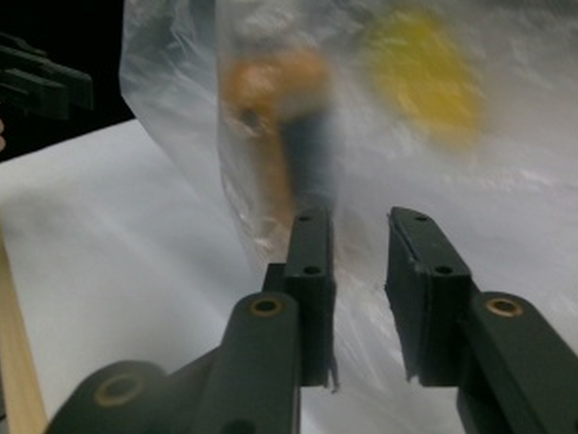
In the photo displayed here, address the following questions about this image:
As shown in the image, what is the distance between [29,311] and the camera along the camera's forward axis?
0.949 feet

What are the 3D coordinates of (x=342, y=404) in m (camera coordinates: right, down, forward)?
(0.025, 0.089, 0.193)

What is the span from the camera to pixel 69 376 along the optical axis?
238 mm

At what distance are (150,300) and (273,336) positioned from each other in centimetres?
23.5

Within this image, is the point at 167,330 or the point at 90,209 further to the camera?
the point at 90,209

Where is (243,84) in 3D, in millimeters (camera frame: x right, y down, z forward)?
(-23, -68, 215)

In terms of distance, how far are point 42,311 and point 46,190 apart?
199 millimetres

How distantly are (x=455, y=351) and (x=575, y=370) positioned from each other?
0.024 m

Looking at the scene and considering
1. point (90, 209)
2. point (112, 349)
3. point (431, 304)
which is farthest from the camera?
point (90, 209)

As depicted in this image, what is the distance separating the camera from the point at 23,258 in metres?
0.344

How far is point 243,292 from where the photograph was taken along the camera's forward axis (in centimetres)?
26.8

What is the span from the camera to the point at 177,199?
1.251ft

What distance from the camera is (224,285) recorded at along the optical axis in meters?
0.277

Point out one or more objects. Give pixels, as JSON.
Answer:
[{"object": "bottle", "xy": [287, 110]}]

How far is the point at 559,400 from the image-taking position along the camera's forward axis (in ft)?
0.148

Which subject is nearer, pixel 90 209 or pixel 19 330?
pixel 19 330

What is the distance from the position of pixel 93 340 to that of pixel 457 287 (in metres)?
0.245

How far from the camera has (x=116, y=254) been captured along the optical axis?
12.86 inches
